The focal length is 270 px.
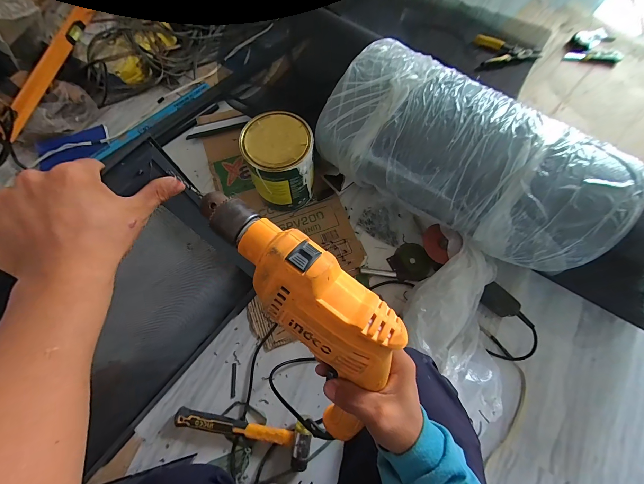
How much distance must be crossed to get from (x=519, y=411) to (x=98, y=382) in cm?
99.0

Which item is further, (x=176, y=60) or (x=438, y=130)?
(x=176, y=60)

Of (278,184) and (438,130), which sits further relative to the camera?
(278,184)

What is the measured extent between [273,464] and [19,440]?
577mm

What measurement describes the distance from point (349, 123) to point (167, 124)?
2.045 feet

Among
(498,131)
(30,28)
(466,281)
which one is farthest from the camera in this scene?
(30,28)

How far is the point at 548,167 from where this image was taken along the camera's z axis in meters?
0.533

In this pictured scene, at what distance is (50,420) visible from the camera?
16.1 centimetres

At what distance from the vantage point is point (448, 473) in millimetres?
247

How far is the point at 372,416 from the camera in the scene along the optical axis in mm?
246

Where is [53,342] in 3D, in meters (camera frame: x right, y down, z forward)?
(-0.174, 0.065, 0.176)

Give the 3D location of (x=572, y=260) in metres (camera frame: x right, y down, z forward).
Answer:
(0.530, 0.039, 0.574)

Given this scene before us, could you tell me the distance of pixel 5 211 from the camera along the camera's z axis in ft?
0.649

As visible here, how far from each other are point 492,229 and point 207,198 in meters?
0.595

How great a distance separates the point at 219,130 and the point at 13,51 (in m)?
0.706

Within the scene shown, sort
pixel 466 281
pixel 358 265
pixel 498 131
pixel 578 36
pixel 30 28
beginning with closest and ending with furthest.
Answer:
1. pixel 498 131
2. pixel 466 281
3. pixel 358 265
4. pixel 30 28
5. pixel 578 36

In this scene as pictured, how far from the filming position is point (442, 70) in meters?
0.611

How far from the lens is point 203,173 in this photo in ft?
2.721

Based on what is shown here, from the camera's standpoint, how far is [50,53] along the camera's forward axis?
87.7 cm

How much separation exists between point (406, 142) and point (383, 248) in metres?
0.289

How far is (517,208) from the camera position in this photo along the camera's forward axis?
560 mm

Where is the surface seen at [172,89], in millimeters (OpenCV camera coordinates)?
(-519, -528, 943)

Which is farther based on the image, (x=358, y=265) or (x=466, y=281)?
(x=358, y=265)
